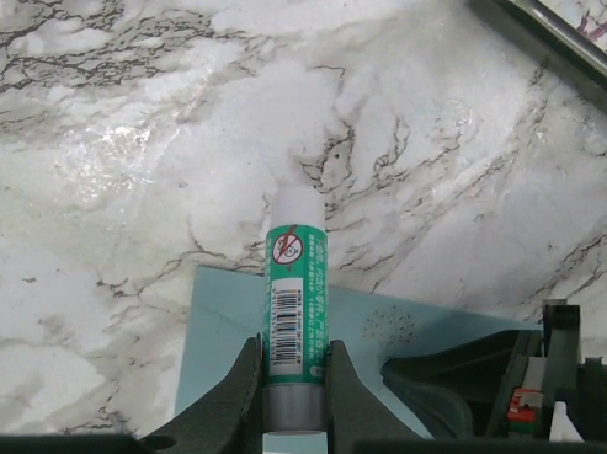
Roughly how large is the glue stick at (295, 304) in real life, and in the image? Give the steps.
Actual span ~ 7.3 cm
Edges: (295, 186), (295, 432)
Apparent span = 432 - 186 = 246 px
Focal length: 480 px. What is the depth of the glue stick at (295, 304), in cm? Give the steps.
Distance from the camera = focal length * actual span / apparent span = 480 * 7.3 / 246 = 14.2 cm
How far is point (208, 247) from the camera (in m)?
0.245
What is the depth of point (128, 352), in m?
0.258
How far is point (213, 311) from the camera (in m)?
0.257
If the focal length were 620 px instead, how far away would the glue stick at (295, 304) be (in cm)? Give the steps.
Distance from the camera = focal length * actual span / apparent span = 620 * 7.3 / 246 = 18.4 cm
